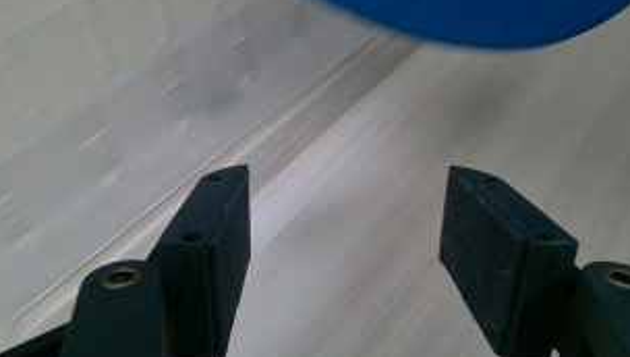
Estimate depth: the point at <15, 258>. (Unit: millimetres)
around 204 millimetres
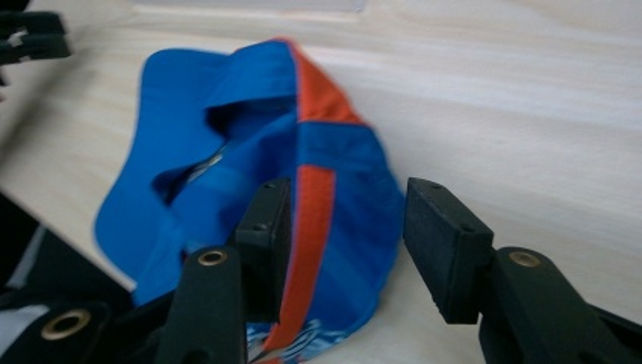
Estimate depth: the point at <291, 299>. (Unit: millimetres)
around 124 millimetres
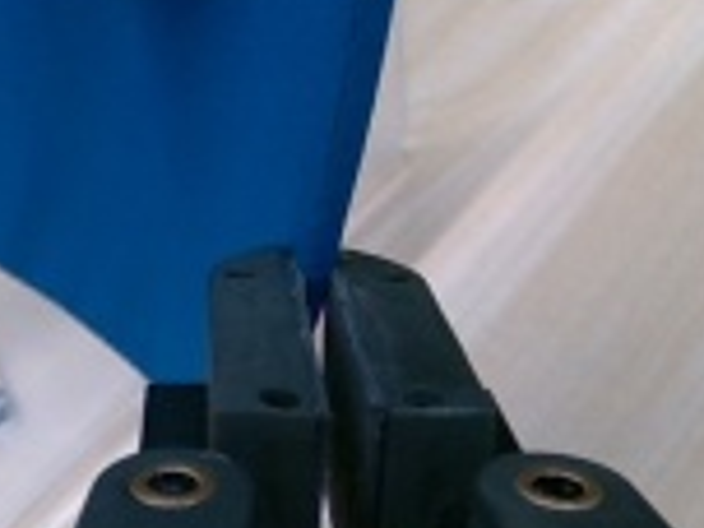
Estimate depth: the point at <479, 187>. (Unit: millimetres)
around 293 millimetres
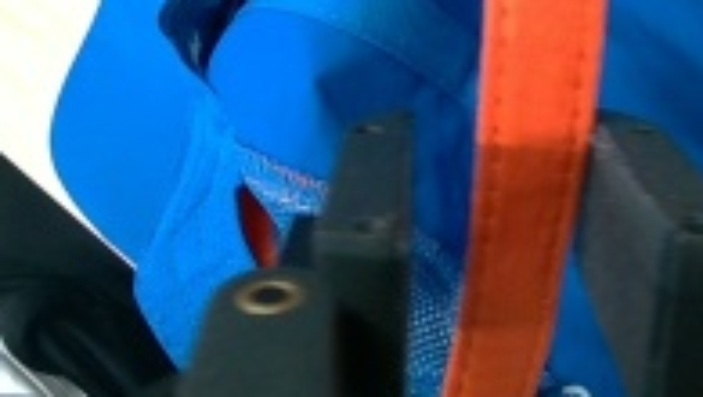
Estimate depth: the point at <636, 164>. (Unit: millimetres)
around 80 millimetres
